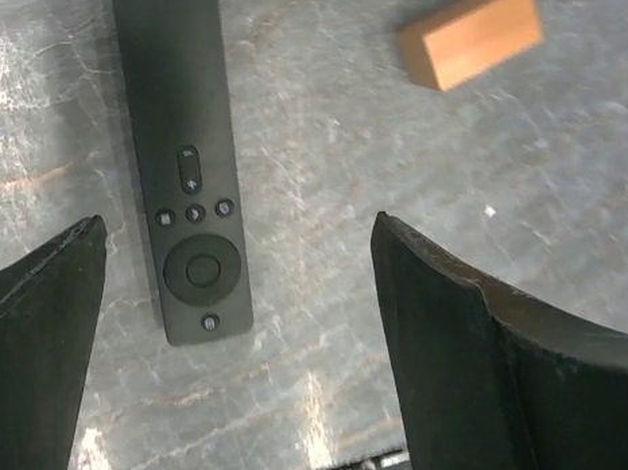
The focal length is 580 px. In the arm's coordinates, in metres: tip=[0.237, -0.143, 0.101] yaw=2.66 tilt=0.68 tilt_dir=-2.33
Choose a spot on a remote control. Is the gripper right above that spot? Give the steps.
Remote control: pixel (169, 30)
Where the gripper would land: (195, 163)
Gap right in the picture: about -0.009 m
Gap up in the picture: about 0.051 m
Picture right, in the arm's axes = (cos(yaw), sin(yaw)) = (cos(2.66), sin(2.66)) = (-0.886, 0.463)
Picture up, in the arm's axes = (-sin(yaw), cos(yaw)) = (-0.463, -0.886)
Move = gap right * picture right + gap up * picture up = -0.009 * (-0.886, 0.463) + 0.051 * (-0.463, -0.886) = (-0.016, -0.049) m
New position = tip + move = (0.237, -0.143) + (-0.016, -0.049) = (0.221, -0.192) m
Length of the move = sqrt((-0.016)^2 + (-0.049)^2) = 0.052 m
Lined up (within 0.02 m)? 0.052 >= 0.02, so no
